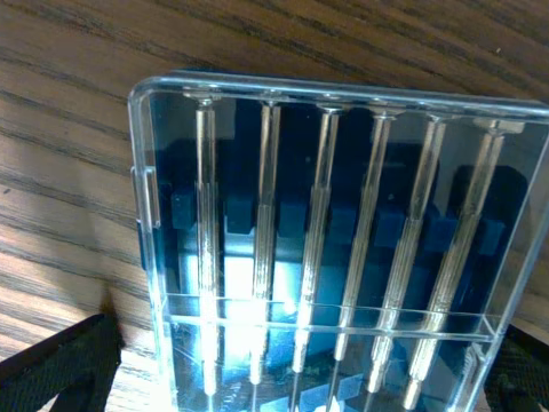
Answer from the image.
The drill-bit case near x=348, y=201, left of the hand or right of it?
right
